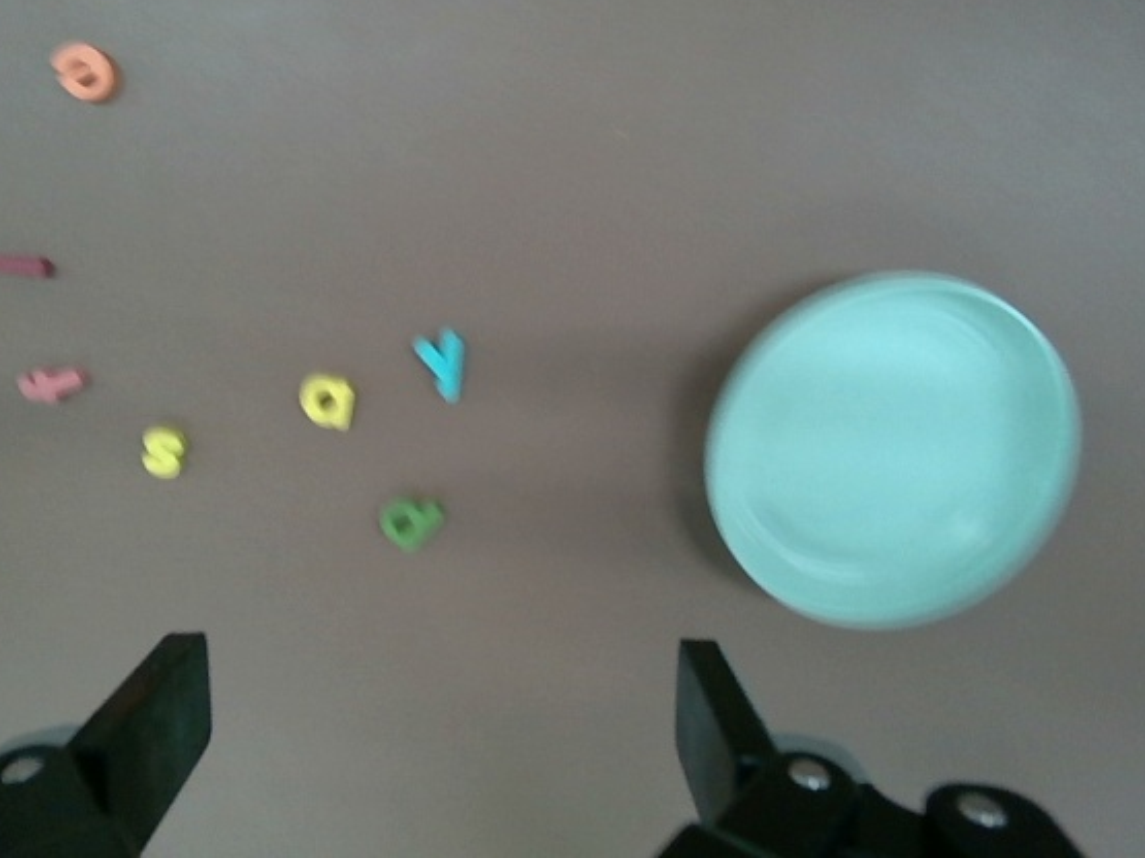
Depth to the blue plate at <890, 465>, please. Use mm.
450 mm
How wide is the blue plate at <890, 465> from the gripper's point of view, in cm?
20.4 cm
